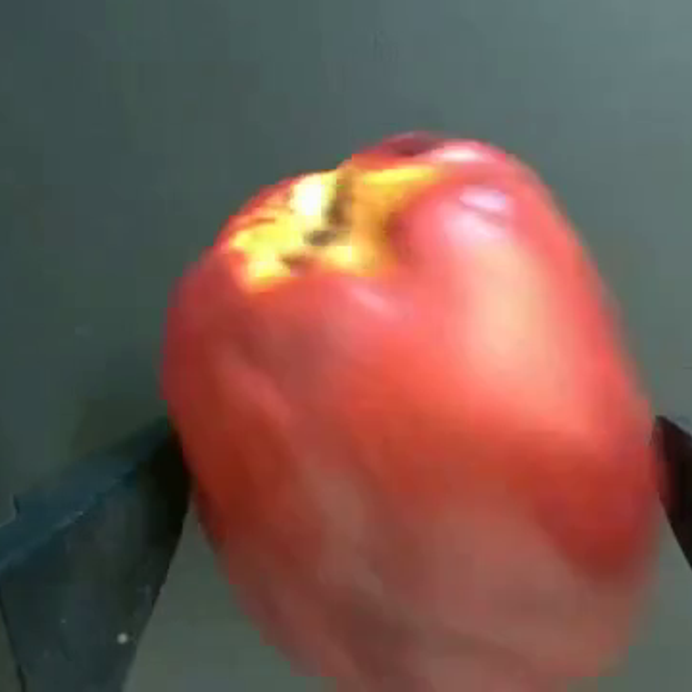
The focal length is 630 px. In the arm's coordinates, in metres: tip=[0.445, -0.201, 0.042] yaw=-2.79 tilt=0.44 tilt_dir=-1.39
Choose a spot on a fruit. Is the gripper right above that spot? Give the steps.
Fruit: pixel (402, 387)
Where the gripper would land: (443, 452)
Gap right in the picture ~ -0.011 m
Gap up in the picture ~ 0.011 m
Picture right, in the arm's axes = (cos(yaw), sin(yaw)) = (cos(-2.79), sin(-2.79)) = (-0.939, -0.344)
Picture up, in the arm's axes = (-sin(yaw), cos(yaw)) = (0.344, -0.939)
Move = gap right * picture right + gap up * picture up = -0.011 * (-0.939, -0.344) + 0.011 * (0.344, -0.939) = (0.014, -0.007) m
Target = tip + move = (0.445, -0.201) + (0.014, -0.007) = (0.459, -0.208) m
Distance to move = sqrt(0.014**2 + (-0.007)**2) = 0.016 m
Lined up (within 0.02 m)? 0.016 < 0.02, so yes
